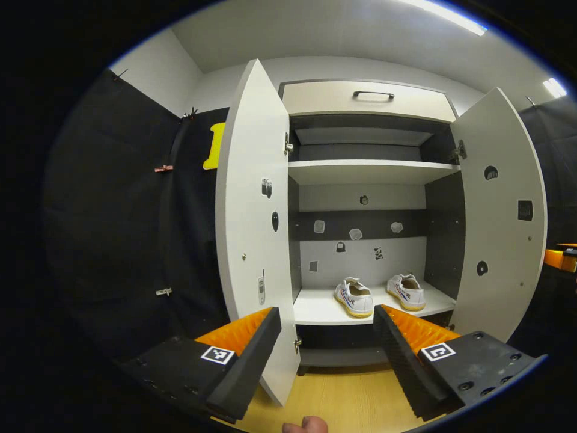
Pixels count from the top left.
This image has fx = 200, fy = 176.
Tell which is farther away: the spot at (x=202, y=220) or the spot at (x=305, y=264).
1) the spot at (x=202, y=220)
2) the spot at (x=305, y=264)
Answer: 1
From the camera, how far is the spot at (x=415, y=260)?
1) 39 in
2) 15 in
3) 24 in
4) 64 in
Answer: 3
How far is the spot at (x=415, y=260) located from the spot at (x=202, y=220)?
1) 21 in
2) 38 in
3) 11 in
4) 6 in
Answer: 2
How far from the camera would you say the spot at (x=348, y=249) is?
1) 26 in
2) 57 in
Answer: 1
The spot at (x=194, y=294) and the spot at (x=383, y=238): which is further from the camera?
1) the spot at (x=383, y=238)
2) the spot at (x=194, y=294)
Answer: 2
